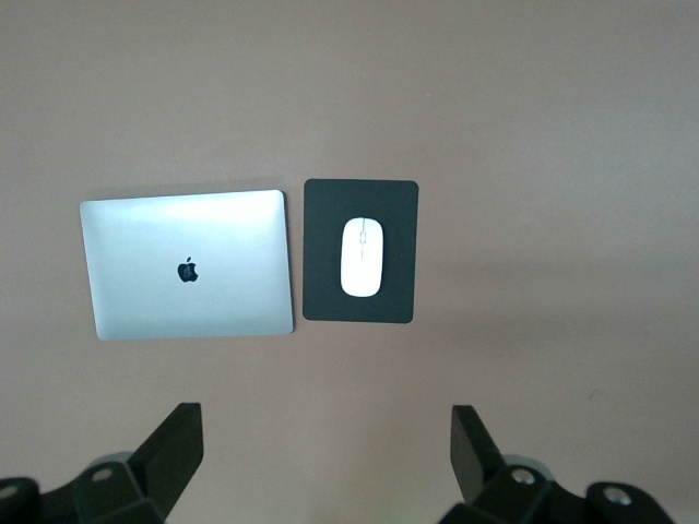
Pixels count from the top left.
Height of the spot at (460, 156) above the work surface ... 0.0 cm
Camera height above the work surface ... 61.6 cm
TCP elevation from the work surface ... 46.1 cm
